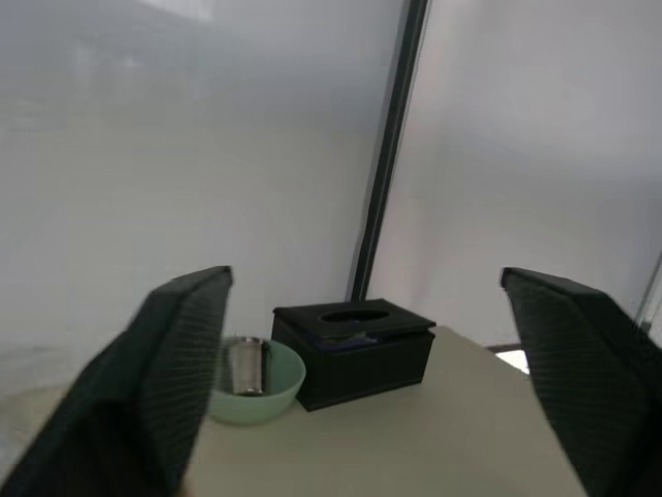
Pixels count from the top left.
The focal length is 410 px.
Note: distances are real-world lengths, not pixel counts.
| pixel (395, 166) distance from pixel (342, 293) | 32.7 cm |
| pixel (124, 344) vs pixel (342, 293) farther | pixel (342, 293) |
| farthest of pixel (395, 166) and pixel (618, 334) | pixel (395, 166) |
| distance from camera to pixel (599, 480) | 6.8 cm |
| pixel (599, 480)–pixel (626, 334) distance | 2.5 cm |
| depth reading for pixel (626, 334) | 6.6 cm |
